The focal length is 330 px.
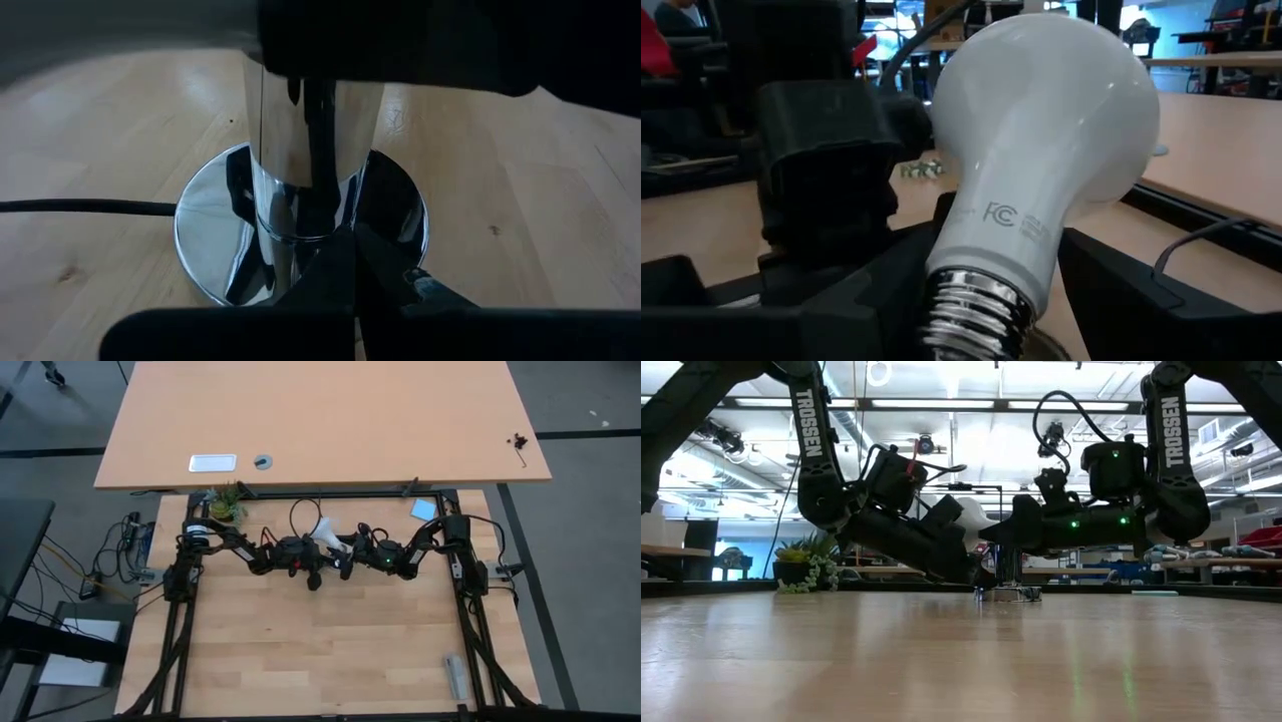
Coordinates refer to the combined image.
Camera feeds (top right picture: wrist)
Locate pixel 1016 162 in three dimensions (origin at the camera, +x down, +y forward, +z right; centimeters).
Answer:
(-0.5, 9.6, 1.5)

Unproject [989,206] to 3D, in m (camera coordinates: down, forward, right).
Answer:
(0.007, 0.087, 0.006)

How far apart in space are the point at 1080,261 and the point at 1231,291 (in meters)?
0.19

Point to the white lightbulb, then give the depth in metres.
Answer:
[1043,131], 0.101 metres

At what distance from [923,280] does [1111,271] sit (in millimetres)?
47

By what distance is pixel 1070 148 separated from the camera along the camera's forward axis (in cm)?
10.0

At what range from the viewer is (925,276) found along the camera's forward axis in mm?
81

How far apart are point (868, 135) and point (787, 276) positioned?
0.07 meters

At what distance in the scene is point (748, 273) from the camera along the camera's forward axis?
25.3cm

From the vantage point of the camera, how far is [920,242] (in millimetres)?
91

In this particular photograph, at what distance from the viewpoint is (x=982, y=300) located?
0.07 metres

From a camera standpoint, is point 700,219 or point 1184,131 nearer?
point 700,219

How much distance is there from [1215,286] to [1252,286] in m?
0.02

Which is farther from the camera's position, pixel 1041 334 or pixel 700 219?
pixel 700 219

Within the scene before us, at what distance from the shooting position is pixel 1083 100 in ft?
0.34

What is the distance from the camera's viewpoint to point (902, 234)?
162 mm

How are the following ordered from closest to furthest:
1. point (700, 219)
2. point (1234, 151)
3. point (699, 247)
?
point (699, 247) < point (700, 219) < point (1234, 151)

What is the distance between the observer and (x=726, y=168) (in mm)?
449
